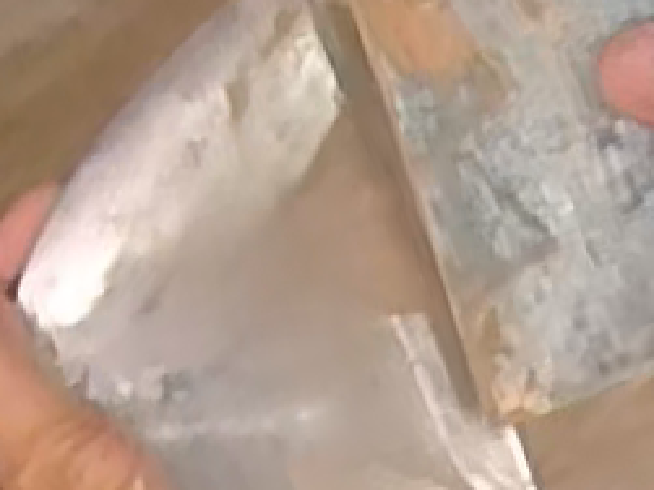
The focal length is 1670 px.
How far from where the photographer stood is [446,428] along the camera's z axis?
0.39 m

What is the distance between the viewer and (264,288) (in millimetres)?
389

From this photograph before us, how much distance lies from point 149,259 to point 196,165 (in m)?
0.02

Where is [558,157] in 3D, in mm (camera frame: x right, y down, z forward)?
(50, -19, 359)

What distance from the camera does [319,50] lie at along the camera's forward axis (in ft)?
1.28

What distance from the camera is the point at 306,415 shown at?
38.7cm

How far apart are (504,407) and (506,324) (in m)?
0.02

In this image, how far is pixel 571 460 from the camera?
58.5 cm

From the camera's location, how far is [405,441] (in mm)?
387

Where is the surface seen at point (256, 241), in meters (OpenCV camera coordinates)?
(-0.016, -0.001, 0.389)

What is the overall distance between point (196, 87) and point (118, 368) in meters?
0.07

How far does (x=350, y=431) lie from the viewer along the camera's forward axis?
0.39 meters

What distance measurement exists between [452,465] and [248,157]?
0.09 metres

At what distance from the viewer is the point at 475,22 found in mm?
359

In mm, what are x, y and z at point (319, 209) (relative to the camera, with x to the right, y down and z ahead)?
(-2, -8, 390)

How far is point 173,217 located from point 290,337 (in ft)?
0.13

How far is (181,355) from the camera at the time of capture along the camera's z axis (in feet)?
1.26

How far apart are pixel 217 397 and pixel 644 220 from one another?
106mm
